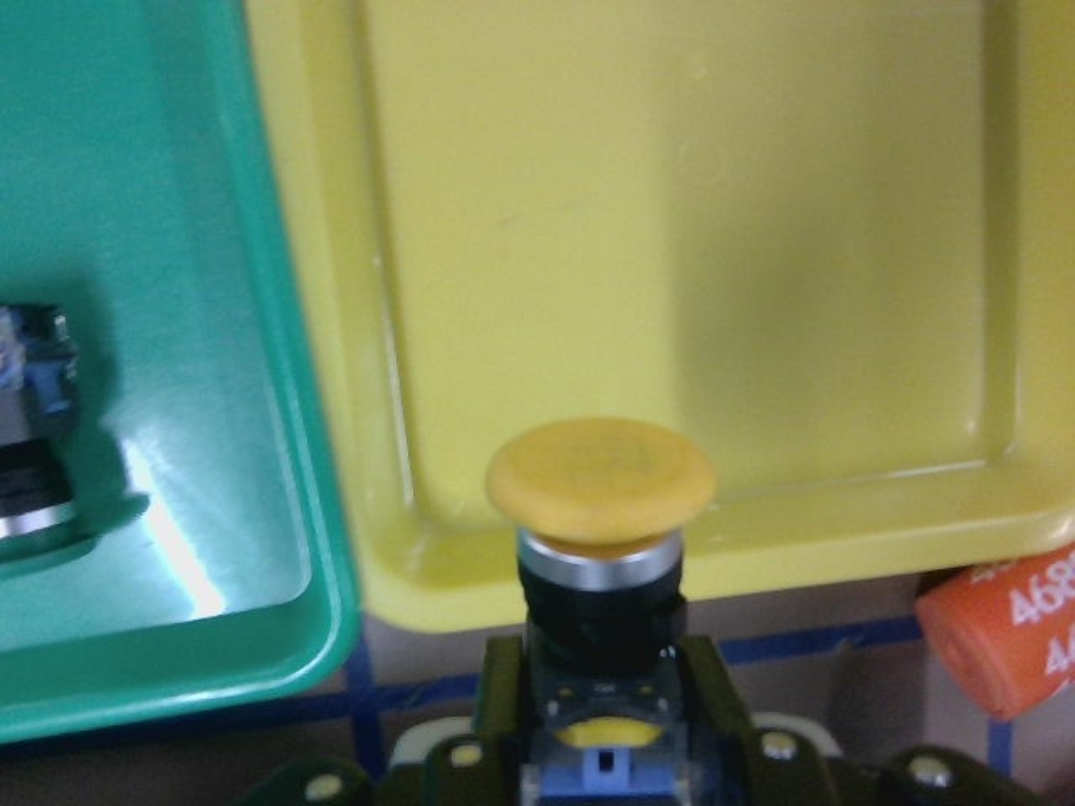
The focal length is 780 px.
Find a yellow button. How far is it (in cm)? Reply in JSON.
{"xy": [595, 479], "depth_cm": 14.0}
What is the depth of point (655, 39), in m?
0.25
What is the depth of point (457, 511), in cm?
26.7
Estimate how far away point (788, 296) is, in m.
0.26
